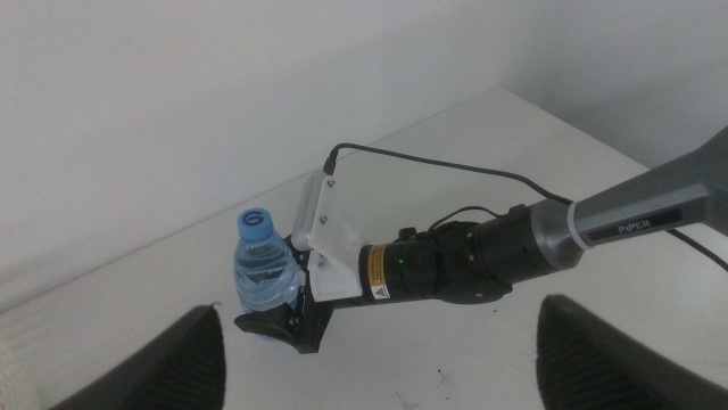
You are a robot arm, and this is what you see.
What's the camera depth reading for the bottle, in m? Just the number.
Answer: 0.468
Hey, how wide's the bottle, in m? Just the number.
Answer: 0.055
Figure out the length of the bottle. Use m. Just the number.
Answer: 0.093
